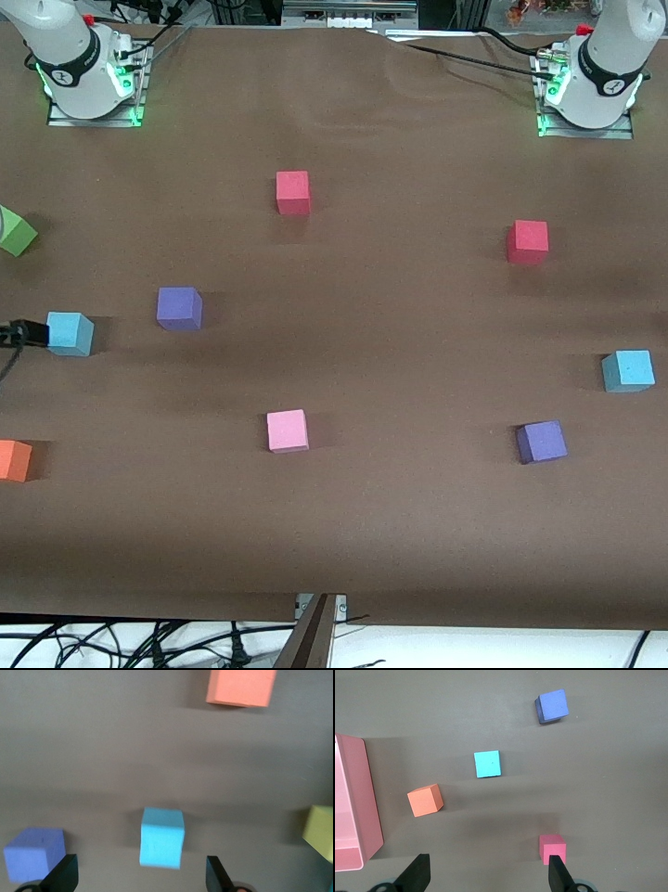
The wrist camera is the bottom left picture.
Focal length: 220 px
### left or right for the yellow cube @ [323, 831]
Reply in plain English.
Compared with the jaws, the yellow cube @ [323, 831] is off to the right.

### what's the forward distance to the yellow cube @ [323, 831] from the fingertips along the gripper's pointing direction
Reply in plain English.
Along where the gripper points, the separation between its tips and the yellow cube @ [323, 831] is 0.146 meters.

